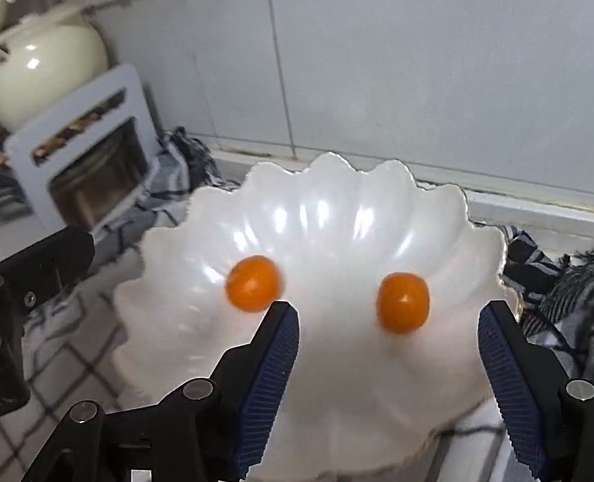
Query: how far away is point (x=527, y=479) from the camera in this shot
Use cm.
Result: 19.0 cm.
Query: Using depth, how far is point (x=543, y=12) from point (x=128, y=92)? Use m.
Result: 0.420 m.
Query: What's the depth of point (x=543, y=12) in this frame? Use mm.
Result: 216 mm.
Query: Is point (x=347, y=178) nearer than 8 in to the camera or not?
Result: No.
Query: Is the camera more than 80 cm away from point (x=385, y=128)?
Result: No.
